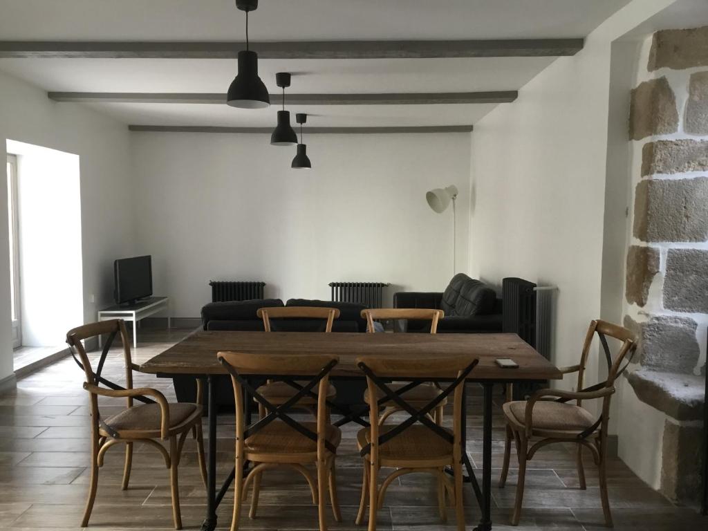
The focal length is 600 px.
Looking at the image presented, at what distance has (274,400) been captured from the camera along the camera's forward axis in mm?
3178

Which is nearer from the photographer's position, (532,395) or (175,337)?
(532,395)

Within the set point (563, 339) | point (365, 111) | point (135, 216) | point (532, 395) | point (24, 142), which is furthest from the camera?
point (135, 216)

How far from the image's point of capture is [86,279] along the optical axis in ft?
21.2

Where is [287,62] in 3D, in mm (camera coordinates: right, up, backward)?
(-505, 1536, -4547)

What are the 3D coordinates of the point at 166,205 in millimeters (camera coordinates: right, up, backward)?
(-2505, 801, -8047)

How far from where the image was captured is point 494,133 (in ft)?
21.2

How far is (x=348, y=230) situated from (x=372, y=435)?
584cm

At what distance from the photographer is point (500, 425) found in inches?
165

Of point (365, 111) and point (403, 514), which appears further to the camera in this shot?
point (365, 111)

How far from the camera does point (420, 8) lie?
3.43 meters

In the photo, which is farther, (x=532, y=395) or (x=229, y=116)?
(x=229, y=116)

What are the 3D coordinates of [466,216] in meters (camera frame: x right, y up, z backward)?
(1.51, 0.66, -8.09)

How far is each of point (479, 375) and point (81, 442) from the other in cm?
266

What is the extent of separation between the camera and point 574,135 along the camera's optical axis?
401cm

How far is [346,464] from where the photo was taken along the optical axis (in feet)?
11.3

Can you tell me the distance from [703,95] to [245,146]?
5.89 meters

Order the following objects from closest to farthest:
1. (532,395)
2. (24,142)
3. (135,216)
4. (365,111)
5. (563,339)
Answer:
(532,395)
(563,339)
(24,142)
(365,111)
(135,216)

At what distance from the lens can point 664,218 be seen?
3.25 meters

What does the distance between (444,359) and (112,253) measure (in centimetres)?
597

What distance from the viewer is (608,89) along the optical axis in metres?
3.46

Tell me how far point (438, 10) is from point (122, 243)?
217 inches

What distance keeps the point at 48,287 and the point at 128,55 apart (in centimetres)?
332
